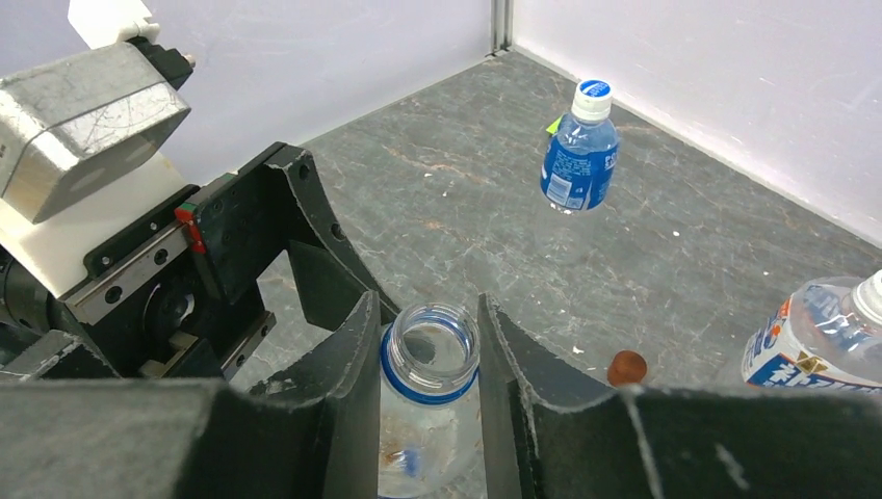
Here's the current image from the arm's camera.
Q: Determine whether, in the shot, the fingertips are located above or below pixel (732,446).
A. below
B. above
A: B
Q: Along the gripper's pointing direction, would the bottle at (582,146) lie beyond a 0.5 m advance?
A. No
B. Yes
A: A
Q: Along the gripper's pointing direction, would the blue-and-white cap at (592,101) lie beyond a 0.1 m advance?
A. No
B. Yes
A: B
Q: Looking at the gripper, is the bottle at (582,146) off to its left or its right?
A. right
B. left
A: A
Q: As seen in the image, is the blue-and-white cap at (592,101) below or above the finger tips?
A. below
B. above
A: B
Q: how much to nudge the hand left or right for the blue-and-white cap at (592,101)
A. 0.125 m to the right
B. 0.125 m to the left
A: A
